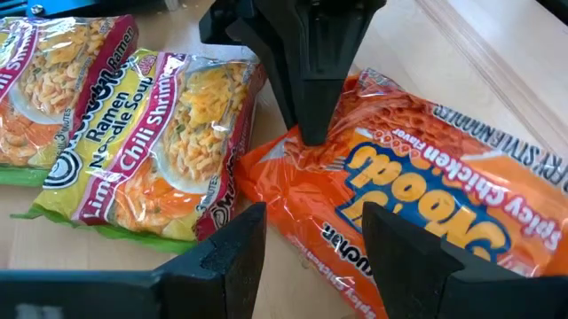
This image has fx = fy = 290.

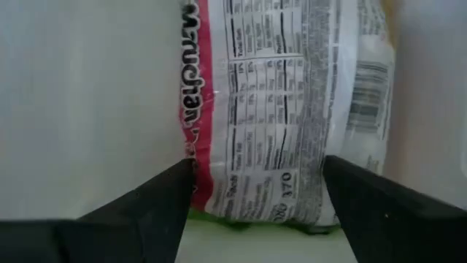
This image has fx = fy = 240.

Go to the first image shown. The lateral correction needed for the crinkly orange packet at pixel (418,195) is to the right.
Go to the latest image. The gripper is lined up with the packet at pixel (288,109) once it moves 13 mm to the right and 28 mm up.
